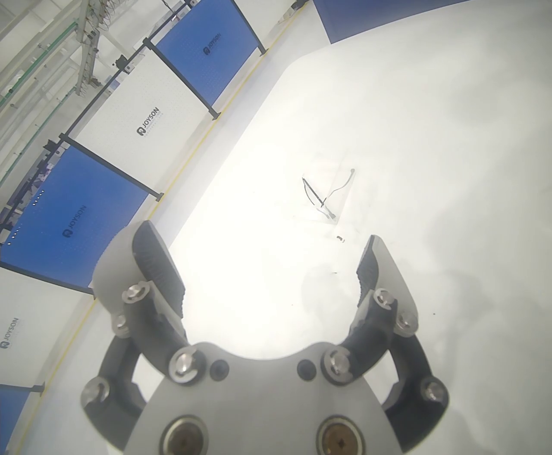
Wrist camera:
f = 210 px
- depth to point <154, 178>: 2774 millimetres
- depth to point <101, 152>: 2283 millimetres
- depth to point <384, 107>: 315 millimetres
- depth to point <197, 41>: 2611 millimetres
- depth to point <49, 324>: 2310 millimetres
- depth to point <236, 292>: 313 millimetres
